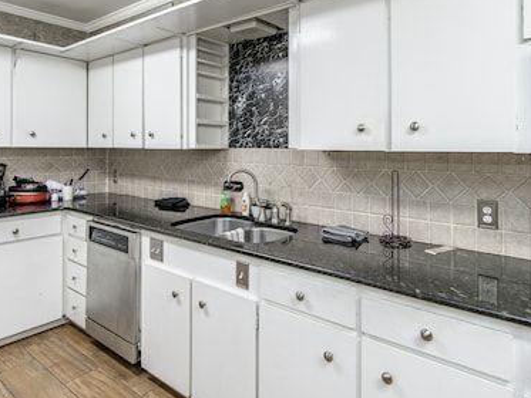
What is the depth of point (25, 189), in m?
3.023
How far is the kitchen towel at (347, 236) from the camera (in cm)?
186.1
